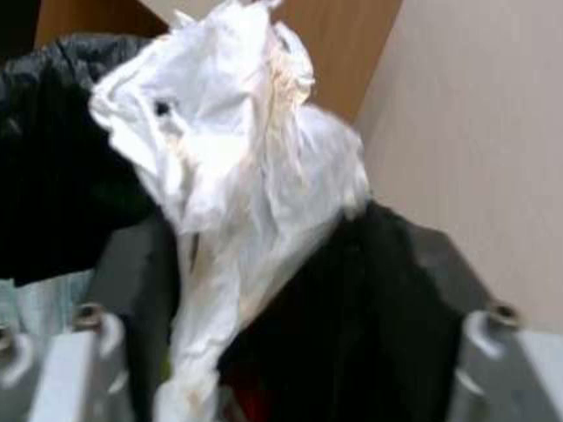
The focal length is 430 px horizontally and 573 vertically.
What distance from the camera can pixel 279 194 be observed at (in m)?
0.12

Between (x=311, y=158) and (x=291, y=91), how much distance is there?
0.01 meters

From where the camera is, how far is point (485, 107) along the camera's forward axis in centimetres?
69.3

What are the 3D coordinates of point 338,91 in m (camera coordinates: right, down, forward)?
(0.074, -0.121, 0.596)

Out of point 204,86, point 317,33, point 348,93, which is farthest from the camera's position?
point 348,93

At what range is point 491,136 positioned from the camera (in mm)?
689

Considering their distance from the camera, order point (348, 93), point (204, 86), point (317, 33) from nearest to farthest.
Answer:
point (204, 86) → point (317, 33) → point (348, 93)

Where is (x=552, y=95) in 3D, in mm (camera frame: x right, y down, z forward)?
(377, -121, 644)

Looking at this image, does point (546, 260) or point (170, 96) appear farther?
point (546, 260)

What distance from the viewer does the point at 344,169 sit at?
4.93 inches

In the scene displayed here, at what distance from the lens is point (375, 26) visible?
60.2cm

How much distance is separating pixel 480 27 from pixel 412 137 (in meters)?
0.16

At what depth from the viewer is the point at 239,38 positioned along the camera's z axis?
0.12 meters

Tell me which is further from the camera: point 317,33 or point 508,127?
point 508,127

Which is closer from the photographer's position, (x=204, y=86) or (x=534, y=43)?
(x=204, y=86)

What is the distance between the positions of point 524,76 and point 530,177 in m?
0.11

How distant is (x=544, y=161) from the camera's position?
65.2cm

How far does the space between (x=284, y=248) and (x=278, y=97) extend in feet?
0.10

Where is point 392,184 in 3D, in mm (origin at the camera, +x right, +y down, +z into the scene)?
(192, -35, 781)

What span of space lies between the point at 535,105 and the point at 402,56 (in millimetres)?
209

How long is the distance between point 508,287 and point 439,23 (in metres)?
0.33

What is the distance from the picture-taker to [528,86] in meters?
0.66

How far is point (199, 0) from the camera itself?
0.44m
